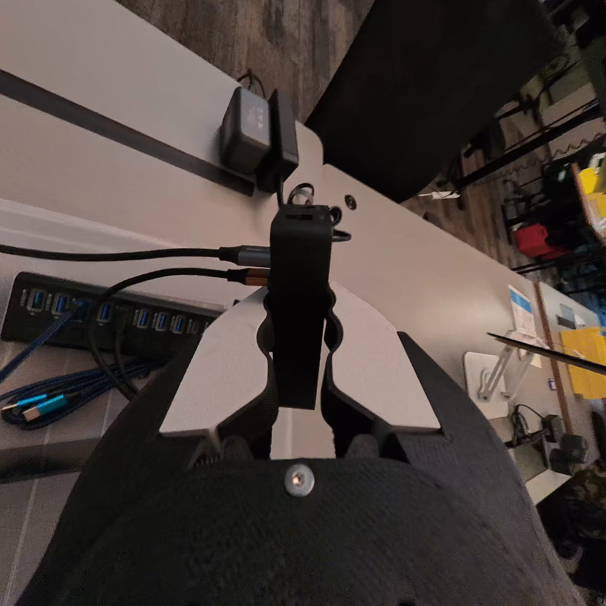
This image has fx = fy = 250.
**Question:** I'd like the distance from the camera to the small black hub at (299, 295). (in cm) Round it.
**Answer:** 11

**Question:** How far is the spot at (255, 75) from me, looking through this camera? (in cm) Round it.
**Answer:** 136

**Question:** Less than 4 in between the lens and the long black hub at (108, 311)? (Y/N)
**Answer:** N.

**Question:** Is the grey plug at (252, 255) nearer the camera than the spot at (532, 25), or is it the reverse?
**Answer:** grey plug at (252, 255)

